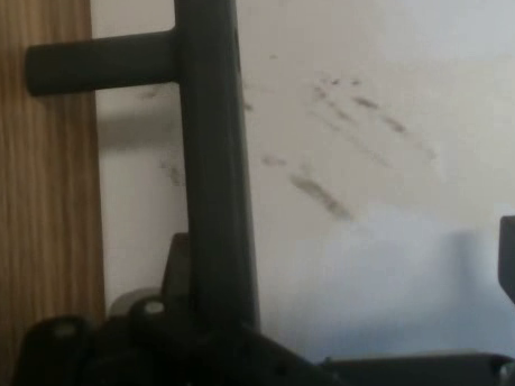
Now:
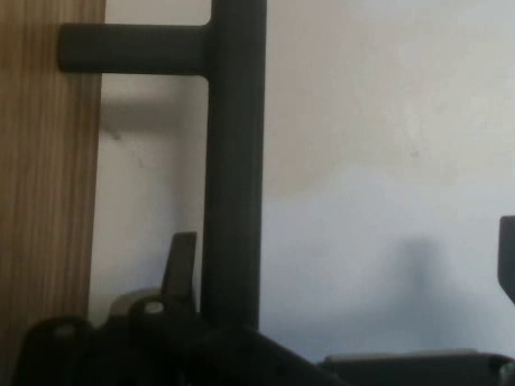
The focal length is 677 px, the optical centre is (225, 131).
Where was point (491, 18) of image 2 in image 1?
out of view
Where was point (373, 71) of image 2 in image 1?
out of view
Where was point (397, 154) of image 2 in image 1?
out of view
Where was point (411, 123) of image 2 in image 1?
out of view
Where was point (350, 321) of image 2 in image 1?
out of view
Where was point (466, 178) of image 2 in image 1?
out of view
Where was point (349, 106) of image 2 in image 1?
out of view
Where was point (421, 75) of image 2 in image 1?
out of view
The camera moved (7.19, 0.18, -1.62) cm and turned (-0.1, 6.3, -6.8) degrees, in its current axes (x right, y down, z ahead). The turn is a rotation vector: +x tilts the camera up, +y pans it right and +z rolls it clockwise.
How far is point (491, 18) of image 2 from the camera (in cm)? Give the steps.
In image 1: out of view, so can't triangulate
Depth by eye: about 24.6 cm
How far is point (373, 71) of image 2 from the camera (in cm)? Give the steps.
In image 1: out of view, so can't triangulate
Depth by eye: about 24.5 cm
